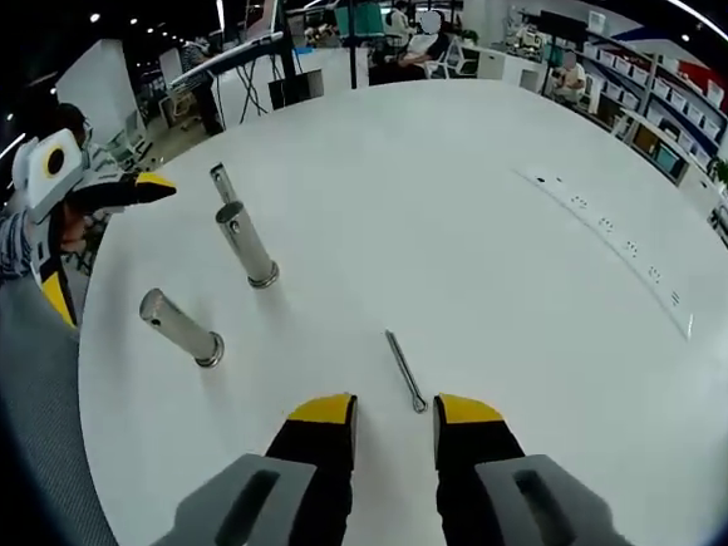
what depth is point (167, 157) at From where the picture was taken, point (167, 157) is about 2421 millimetres away.
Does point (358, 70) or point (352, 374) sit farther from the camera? Depth comparison of point (358, 70) and point (352, 374): the farther is point (358, 70).
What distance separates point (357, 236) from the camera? Along the camera's viewing axis, point (357, 236) is 215 millimetres out.
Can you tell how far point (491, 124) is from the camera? Point (491, 124) lies at roughly 364 millimetres from the camera.
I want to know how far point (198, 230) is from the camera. Measured from the camera, point (198, 230) is 244 millimetres away.
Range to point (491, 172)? Seen from the camera, point (491, 172) lies at a depth of 266 millimetres.
